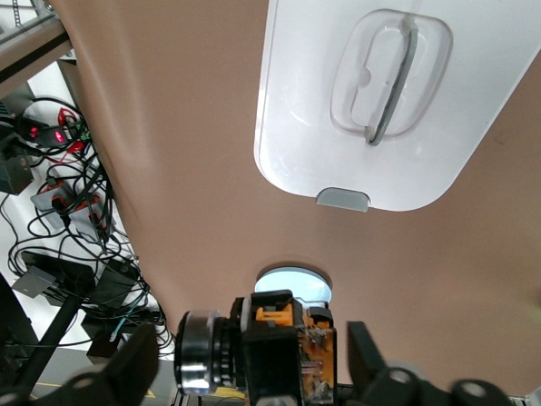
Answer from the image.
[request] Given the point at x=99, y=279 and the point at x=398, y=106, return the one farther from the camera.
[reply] The point at x=99, y=279 lies farther out.
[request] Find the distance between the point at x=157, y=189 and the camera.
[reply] Maybe 66.7 centimeters.
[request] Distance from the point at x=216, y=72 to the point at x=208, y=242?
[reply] About 38.0 centimeters.
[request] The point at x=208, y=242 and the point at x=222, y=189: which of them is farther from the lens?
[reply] the point at x=208, y=242
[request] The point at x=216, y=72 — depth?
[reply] Its depth is about 50.1 centimeters.
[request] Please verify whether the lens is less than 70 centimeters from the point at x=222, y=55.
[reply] Yes.
